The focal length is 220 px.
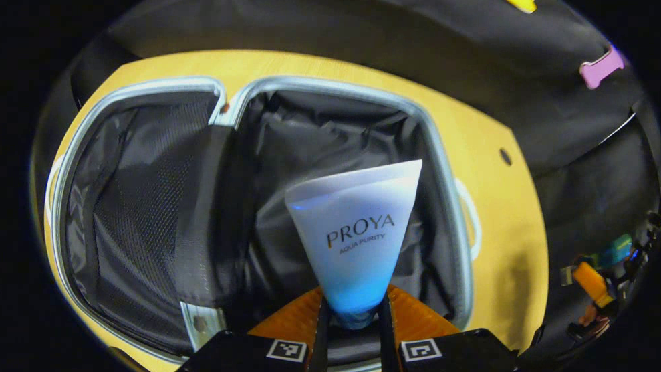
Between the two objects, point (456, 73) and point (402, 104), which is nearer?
point (402, 104)

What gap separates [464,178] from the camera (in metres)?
0.303

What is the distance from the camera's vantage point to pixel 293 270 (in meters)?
0.169

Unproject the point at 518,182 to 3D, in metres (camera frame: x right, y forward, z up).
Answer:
(0.454, 0.364, 0.017)

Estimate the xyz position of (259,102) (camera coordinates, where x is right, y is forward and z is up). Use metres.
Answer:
(-0.073, 0.188, 0.094)

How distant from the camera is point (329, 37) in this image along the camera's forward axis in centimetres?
26.0

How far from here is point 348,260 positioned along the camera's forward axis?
2.95 inches

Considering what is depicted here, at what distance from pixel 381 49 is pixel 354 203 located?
0.350 metres

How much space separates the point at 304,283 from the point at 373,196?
5.63 inches

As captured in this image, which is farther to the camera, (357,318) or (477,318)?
(477,318)

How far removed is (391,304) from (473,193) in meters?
0.292

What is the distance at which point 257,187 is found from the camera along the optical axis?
0.622 ft

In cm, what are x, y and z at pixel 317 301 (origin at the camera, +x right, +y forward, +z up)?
(-1.0, 10.8, -7.7)

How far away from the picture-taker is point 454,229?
0.161 metres

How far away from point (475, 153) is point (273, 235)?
15.46 inches

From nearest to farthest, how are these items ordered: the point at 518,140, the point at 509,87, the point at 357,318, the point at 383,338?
the point at 383,338
the point at 357,318
the point at 509,87
the point at 518,140

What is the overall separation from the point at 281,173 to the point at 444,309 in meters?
0.218

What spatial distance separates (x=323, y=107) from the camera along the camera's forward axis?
216 millimetres

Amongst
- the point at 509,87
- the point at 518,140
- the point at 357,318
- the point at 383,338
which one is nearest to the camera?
the point at 383,338

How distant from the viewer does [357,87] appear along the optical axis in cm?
19.9

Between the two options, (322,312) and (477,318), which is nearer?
(322,312)

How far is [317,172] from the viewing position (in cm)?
21.4

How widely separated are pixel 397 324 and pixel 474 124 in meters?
0.489
